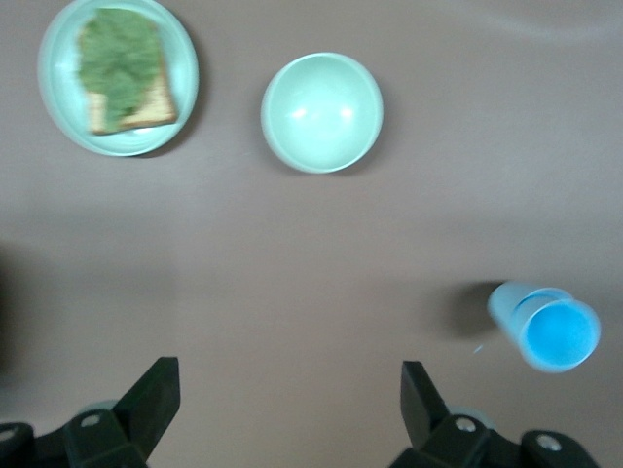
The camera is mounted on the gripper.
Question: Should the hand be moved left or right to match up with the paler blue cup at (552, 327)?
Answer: right

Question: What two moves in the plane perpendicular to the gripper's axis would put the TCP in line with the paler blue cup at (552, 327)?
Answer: right by 28.9 centimetres and down by 6.6 centimetres

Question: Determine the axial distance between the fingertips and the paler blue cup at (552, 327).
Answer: 27.1 centimetres

